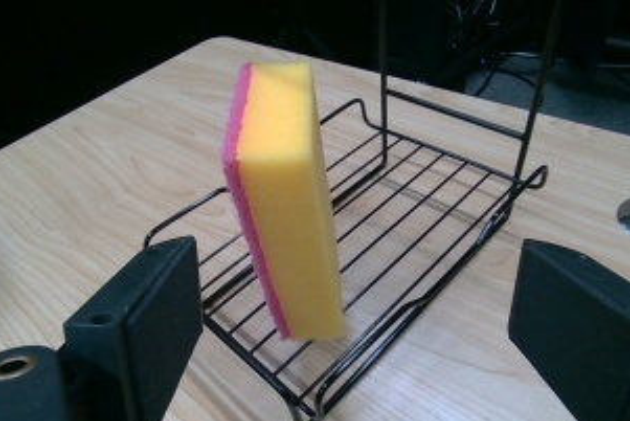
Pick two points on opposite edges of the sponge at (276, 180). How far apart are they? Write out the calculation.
True size ~ 12.0 cm
Endpoints: (259, 64), (299, 337)
Apparent size = sqrt((299 - 259)**2 + (337 - 64)**2) = 276 px
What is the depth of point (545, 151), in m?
0.350
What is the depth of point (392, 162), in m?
0.367
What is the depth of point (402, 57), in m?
1.501
